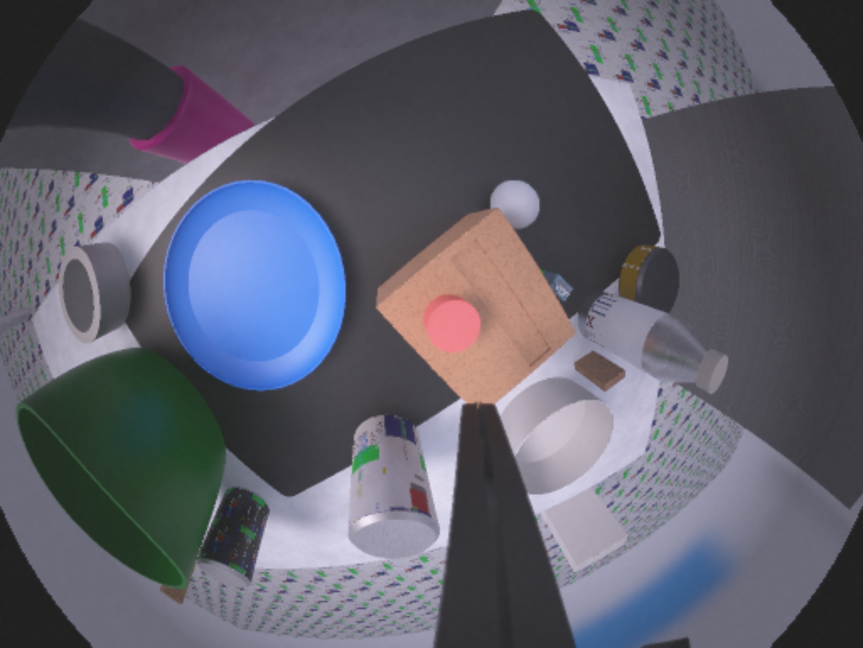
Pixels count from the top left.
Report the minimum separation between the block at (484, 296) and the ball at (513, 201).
0.4 inches.
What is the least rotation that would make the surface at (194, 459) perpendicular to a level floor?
5°.
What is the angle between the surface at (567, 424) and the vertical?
89°.
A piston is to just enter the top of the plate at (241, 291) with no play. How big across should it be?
6.9 inches.
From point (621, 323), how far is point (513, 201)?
5.4 inches.
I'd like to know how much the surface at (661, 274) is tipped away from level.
0°.
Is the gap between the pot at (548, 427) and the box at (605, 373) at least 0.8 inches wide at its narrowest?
No.
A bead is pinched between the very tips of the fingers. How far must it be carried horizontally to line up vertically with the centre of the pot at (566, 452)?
7.5 inches.
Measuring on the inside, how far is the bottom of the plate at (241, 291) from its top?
0.5 inches.
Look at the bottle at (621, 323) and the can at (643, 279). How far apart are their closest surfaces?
0.3 inches.
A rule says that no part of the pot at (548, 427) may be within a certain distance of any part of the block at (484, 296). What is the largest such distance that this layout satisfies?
2.5 inches.
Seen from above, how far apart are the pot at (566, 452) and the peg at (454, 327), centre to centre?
8.0 inches.
